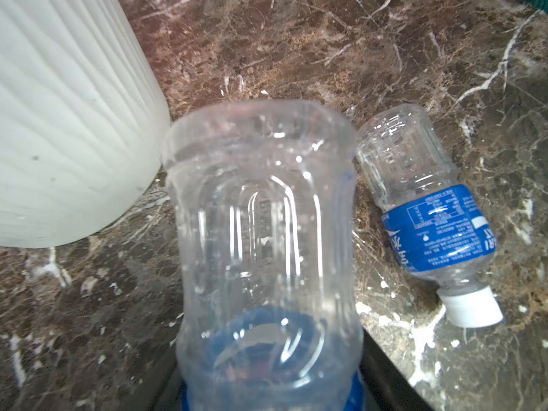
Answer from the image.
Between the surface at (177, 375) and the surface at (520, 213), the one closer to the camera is the surface at (177, 375).
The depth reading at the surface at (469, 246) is 152 mm.
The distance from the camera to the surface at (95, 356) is 194 mm.
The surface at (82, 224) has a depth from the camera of 200 mm.
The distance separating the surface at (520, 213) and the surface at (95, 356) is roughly 401 mm.
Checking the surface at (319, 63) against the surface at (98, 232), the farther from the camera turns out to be the surface at (319, 63).
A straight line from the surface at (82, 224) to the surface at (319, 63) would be 297 mm long.
